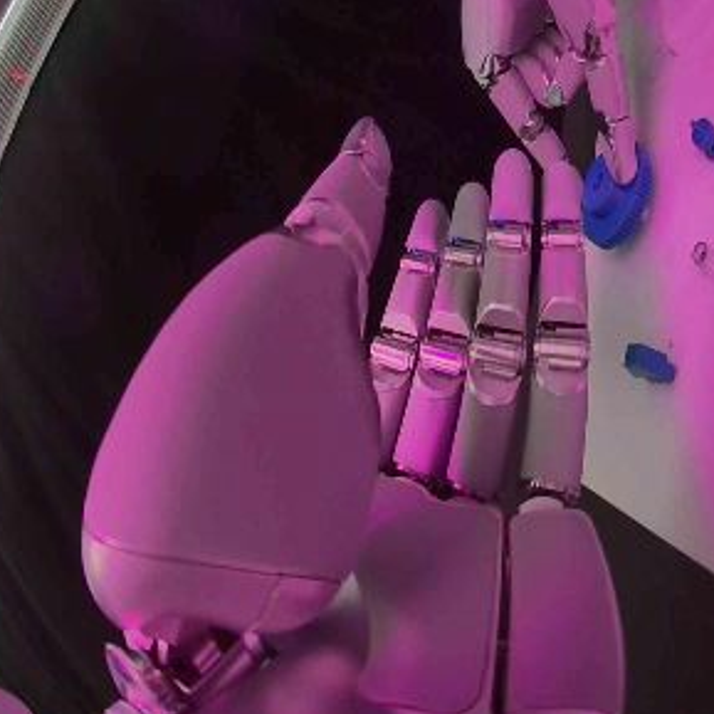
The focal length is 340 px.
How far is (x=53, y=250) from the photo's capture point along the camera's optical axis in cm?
64.8

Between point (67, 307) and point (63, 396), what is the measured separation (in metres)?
0.180

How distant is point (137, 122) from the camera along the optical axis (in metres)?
0.621

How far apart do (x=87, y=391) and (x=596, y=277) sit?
90.7cm

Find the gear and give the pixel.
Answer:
(616, 196)

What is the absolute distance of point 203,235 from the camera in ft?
1.965

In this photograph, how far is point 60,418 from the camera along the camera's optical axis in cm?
64.3

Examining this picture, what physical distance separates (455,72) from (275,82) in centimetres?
37.3

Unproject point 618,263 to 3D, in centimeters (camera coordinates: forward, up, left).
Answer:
(18.7, 4.1, -17.8)

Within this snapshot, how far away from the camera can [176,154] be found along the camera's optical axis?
608 millimetres

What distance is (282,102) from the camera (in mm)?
583

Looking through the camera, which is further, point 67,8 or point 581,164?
point 67,8

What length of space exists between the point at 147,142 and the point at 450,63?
2.283ft

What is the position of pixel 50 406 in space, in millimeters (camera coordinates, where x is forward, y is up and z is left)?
(648, -145, 772)

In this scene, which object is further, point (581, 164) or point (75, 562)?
point (75, 562)

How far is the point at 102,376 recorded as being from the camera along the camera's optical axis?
62.8 centimetres

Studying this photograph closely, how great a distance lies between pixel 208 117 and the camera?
23.63 inches
